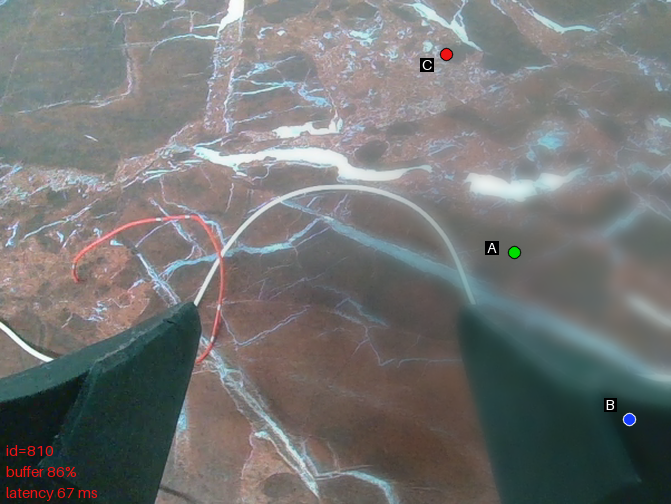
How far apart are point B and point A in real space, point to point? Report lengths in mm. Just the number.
140
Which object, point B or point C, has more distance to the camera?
point C
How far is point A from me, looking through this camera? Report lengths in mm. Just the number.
198
